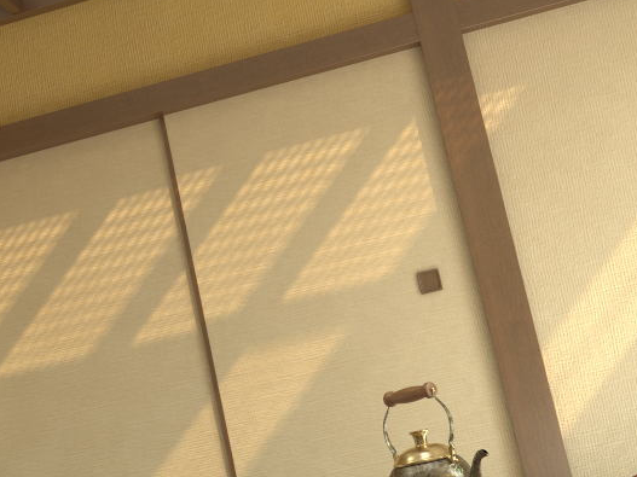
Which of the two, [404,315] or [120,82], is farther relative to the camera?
[120,82]

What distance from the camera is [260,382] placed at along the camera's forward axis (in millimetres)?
4913

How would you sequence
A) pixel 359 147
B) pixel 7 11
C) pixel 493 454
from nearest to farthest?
pixel 493 454 < pixel 359 147 < pixel 7 11

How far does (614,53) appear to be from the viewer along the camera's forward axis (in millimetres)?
4845

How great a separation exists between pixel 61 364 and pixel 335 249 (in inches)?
56.6

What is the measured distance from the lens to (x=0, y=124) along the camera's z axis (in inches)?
209

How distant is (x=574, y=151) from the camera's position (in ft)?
15.8

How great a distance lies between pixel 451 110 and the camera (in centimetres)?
486

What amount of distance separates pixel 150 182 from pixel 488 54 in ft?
5.59

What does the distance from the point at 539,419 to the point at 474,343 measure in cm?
44

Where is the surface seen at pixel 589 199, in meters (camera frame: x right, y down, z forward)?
(1.20, -0.17, 4.77)

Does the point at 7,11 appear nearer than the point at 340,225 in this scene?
No

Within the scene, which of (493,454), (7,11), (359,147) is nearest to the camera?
(493,454)

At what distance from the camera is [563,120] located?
4840 mm

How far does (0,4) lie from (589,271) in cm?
303

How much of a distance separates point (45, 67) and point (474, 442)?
275cm

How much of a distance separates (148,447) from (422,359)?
135cm

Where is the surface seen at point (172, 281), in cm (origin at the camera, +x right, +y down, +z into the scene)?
(-70, 21, 508)

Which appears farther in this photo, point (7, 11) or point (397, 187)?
point (7, 11)

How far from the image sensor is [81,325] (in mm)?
5128

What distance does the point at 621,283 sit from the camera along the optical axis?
4.70m

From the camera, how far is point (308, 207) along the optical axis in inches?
196

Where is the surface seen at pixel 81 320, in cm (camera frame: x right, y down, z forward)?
(-114, 40, 513)
